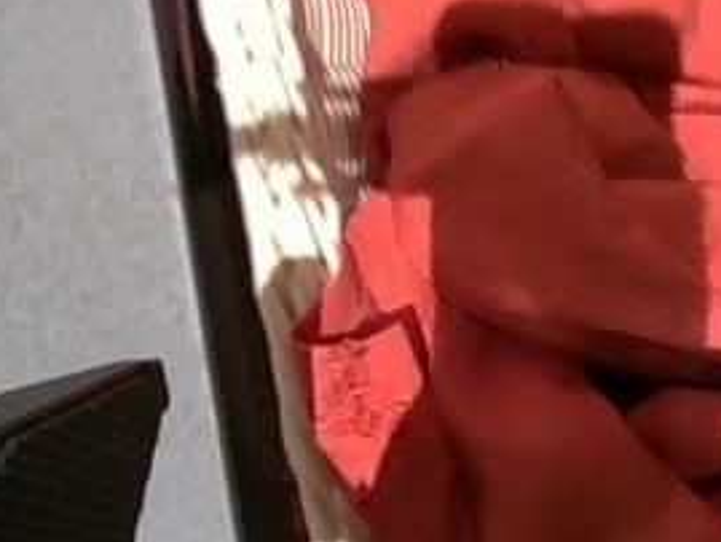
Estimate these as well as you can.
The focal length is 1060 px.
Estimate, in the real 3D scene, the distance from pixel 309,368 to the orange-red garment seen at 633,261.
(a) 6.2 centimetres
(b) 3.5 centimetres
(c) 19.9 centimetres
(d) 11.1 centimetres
(a)
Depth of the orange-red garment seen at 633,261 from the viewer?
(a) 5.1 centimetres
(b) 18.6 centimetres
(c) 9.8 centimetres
(b)
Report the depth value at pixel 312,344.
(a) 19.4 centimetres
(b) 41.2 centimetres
(a)
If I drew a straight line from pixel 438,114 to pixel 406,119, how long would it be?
0.7 centimetres
